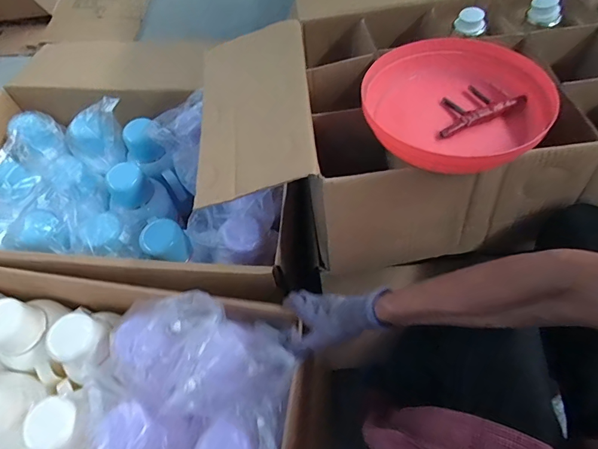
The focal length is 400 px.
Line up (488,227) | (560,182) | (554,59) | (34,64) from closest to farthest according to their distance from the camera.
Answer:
(560,182) → (488,227) → (554,59) → (34,64)

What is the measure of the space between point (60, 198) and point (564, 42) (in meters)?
0.943

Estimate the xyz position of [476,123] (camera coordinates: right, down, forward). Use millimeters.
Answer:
(226, -129, 514)

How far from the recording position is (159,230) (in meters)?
0.743

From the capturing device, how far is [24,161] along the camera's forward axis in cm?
86.4

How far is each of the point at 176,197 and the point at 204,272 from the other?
1.155 ft

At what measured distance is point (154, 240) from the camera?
0.737m

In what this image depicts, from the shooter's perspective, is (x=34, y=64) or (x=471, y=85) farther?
(x=34, y=64)

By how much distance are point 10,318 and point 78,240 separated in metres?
0.163

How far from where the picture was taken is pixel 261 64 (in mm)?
652

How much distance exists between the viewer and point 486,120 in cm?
52.3

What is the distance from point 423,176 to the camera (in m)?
0.504

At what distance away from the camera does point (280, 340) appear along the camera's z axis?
58.0cm

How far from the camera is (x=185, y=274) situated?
661 mm

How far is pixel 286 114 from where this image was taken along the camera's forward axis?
0.596m

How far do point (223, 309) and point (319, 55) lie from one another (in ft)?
1.595

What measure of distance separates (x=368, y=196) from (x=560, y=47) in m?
0.426

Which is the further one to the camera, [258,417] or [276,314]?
[276,314]

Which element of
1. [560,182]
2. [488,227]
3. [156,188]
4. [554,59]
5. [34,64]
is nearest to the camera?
[560,182]

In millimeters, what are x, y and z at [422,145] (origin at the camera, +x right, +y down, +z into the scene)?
(163, -104, 532)

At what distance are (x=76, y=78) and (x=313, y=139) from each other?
2.846ft

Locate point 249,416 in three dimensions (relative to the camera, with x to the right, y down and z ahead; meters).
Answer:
(-0.066, 0.253, 0.530)

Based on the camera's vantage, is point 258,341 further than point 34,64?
No
